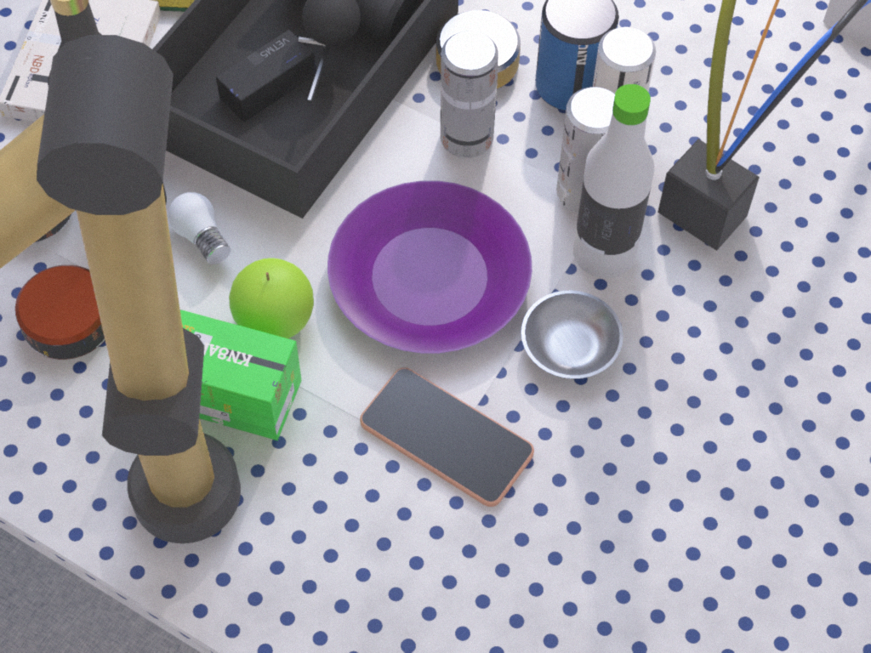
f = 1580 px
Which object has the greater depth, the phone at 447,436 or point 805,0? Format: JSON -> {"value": "point 805,0"}
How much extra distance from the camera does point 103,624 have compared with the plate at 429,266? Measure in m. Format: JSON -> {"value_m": 0.78}
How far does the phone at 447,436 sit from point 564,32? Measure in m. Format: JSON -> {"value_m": 0.40}
